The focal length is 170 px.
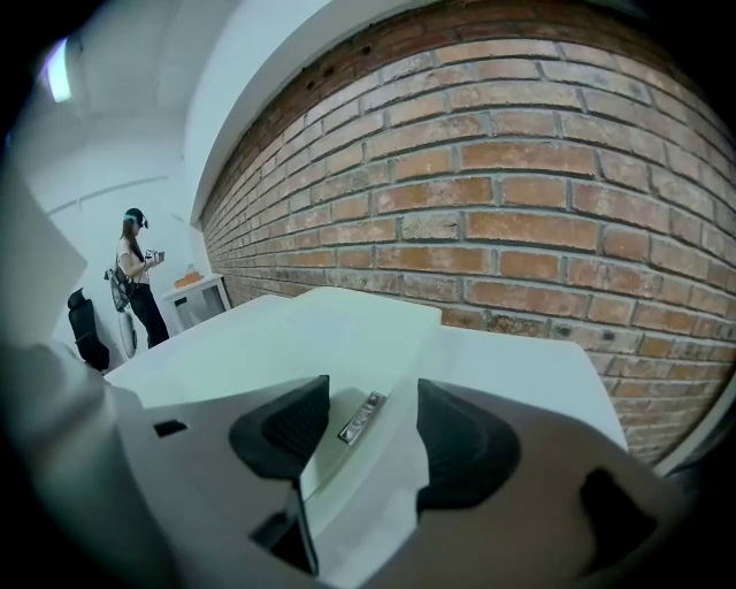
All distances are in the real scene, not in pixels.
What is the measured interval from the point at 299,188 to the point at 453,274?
0.489 m

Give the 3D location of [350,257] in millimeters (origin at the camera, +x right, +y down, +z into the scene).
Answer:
(-53, -96, 438)

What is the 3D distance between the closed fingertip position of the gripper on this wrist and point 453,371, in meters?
0.150

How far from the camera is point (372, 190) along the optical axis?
34.2 centimetres

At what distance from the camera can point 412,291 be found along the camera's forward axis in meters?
0.374

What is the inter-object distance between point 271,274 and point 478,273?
2.562ft

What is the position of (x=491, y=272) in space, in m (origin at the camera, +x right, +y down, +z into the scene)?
(0.215, -0.040, 0.271)

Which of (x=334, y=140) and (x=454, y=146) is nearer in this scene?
(x=454, y=146)

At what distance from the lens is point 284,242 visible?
1.916ft

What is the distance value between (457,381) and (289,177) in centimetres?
66.4

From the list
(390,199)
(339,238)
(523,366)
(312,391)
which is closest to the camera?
(312,391)

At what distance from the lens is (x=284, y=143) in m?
0.427

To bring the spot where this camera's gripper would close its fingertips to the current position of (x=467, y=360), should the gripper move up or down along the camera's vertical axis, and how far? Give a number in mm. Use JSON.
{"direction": "down", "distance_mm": 36}

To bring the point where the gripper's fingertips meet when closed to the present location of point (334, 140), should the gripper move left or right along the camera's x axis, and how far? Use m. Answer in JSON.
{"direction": "left", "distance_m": 0.083}

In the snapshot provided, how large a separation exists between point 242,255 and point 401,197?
102.2 centimetres

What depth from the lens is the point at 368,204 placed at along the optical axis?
0.358 meters

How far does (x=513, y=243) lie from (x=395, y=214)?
0.743 ft

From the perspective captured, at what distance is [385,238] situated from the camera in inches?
14.37

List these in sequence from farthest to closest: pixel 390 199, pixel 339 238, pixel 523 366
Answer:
pixel 339 238
pixel 390 199
pixel 523 366

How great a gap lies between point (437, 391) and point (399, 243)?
1.040ft

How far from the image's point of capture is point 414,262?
349 millimetres

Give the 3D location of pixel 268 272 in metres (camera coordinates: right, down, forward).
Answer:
(-0.475, -0.104, 0.737)

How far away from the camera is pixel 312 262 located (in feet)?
1.743

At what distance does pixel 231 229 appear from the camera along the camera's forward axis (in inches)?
35.11

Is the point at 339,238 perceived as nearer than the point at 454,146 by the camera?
No

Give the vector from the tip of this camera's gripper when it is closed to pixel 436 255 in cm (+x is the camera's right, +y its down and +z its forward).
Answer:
(13.3, -12.7, 21.2)

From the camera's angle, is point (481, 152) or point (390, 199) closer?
point (481, 152)
